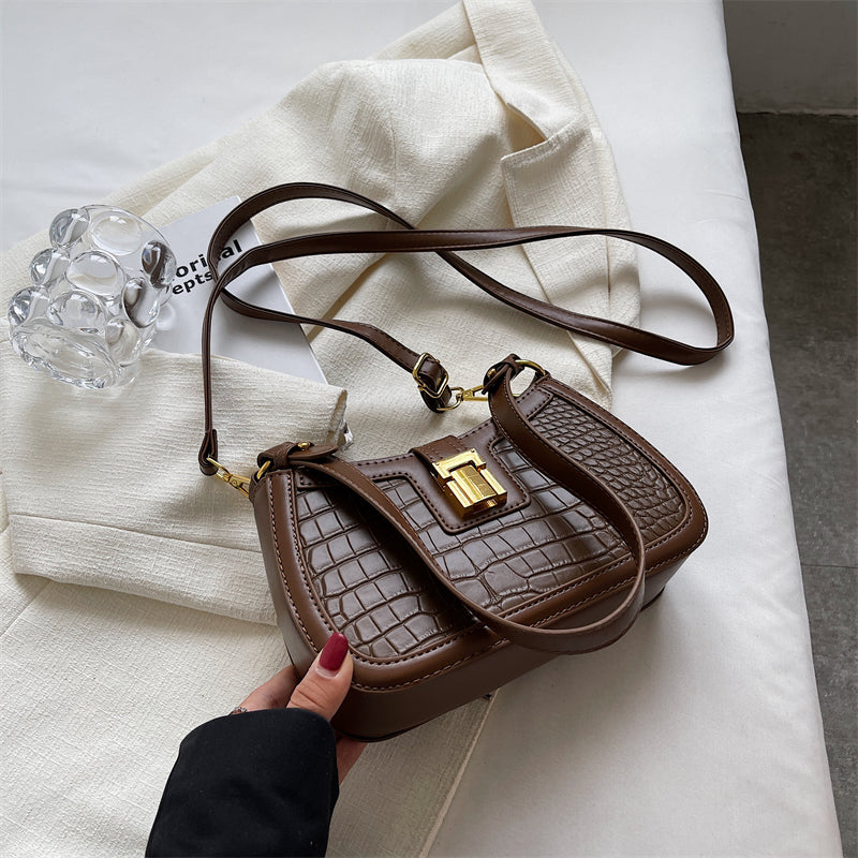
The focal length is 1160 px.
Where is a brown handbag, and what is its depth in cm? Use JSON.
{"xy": [461, 501], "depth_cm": 56.8}
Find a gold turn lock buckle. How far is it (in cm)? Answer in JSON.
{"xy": [469, 482], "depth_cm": 57.6}
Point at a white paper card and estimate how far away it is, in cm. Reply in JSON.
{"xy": [225, 321], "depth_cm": 69.2}
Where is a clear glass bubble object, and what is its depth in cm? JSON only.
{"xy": [92, 296], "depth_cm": 65.2}
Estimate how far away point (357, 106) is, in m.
0.71
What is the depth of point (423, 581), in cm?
55.0
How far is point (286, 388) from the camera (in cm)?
63.0
